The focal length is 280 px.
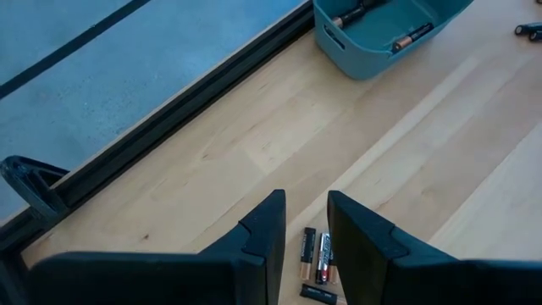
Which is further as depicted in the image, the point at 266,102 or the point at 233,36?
the point at 233,36

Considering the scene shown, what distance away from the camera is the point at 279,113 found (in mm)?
286

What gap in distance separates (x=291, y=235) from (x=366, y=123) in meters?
0.134

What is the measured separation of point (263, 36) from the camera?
11.77 inches

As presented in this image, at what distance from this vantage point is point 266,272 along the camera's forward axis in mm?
60

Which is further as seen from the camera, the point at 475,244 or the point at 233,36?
the point at 233,36

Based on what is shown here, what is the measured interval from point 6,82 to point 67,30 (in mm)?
375

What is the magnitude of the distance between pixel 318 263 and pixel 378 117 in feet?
0.513

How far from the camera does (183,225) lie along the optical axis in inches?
9.96

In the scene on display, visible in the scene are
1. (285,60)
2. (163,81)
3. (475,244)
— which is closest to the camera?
(475,244)

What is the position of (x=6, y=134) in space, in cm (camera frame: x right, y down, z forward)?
(-119.0, -9.4, 120.9)

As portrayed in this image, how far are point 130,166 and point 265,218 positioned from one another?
0.237 m

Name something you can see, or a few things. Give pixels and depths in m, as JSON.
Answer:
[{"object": "dish", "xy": [382, 34], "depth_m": 0.312}]

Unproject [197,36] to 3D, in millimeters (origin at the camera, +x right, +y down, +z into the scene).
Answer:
(-375, -590, 1348)

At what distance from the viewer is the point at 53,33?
1389 mm

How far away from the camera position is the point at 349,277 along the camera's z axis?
79 mm

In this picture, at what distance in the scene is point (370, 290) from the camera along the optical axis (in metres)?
0.065

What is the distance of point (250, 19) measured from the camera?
1372 millimetres
